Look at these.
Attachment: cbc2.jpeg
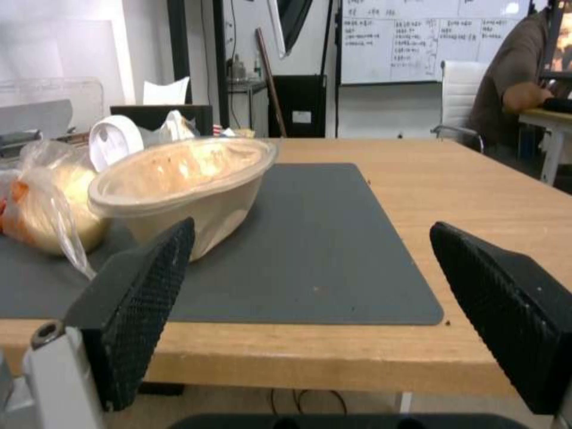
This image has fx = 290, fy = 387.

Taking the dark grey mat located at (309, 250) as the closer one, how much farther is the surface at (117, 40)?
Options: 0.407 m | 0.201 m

0.407 m

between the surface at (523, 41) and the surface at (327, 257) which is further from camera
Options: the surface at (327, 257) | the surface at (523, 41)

the surface at (523, 41)

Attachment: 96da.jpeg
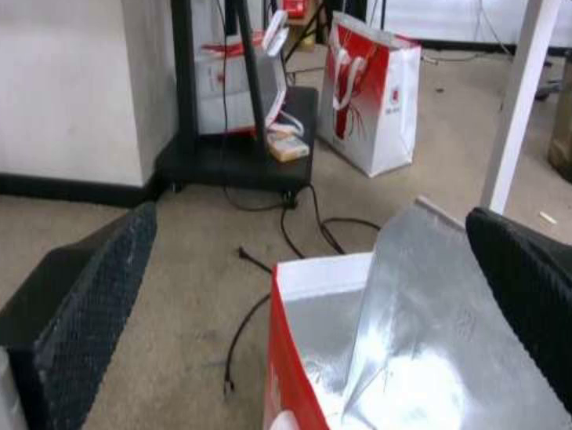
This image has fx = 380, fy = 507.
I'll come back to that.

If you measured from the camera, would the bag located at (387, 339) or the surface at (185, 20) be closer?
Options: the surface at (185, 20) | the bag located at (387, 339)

the bag located at (387, 339)

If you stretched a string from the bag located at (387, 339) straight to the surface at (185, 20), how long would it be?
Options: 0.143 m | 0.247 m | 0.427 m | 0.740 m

0.740 m

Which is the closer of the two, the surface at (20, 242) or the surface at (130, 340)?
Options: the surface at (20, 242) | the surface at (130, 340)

the surface at (130, 340)

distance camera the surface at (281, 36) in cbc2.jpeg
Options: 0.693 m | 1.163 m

1.163 m

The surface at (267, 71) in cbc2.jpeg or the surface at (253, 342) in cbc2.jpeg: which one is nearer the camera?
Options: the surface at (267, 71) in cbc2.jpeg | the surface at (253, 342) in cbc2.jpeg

the surface at (253, 342) in cbc2.jpeg

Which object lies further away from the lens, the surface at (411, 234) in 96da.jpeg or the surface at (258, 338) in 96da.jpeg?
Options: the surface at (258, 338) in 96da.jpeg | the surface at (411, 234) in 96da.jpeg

the surface at (258, 338) in 96da.jpeg

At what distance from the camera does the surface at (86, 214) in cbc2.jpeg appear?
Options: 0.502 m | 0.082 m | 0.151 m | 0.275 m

0.275 m

